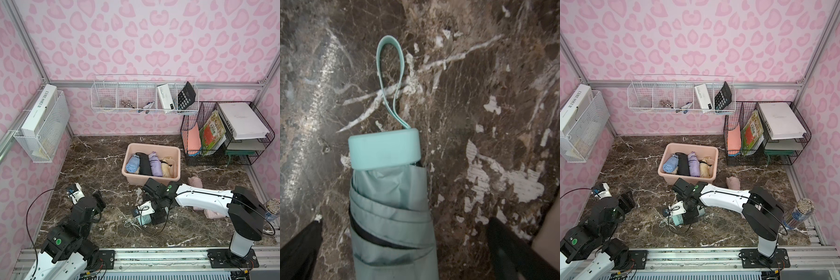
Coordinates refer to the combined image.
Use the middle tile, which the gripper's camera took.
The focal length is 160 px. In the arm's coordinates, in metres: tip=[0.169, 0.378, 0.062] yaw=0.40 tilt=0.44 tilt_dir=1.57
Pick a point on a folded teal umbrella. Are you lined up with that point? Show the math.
Folded teal umbrella: pixel (390, 205)
Where the gripper would land: (400, 219)
Offset right in the picture ≈ -0.007 m
Offset up in the picture ≈ 0.007 m
Picture right, in the arm's axes = (cos(yaw), sin(yaw)) = (cos(0.40), sin(0.40)) = (0.921, 0.389)
Picture up, in the arm's axes = (-sin(yaw), cos(yaw)) = (-0.389, 0.921)
Move = offset right × picture right + offset up × picture up = -0.007 × (0.921, 0.389) + 0.007 × (-0.389, 0.921) = (-0.009, 0.004) m
Goal = tip + move = (0.169, 0.378) + (-0.009, 0.004) = (0.160, 0.382) m
Distance to move = √((-0.009)² + 0.004²) = 0.010 m
Lined up (within 0.02 m)? 0.010 < 0.02, so yes
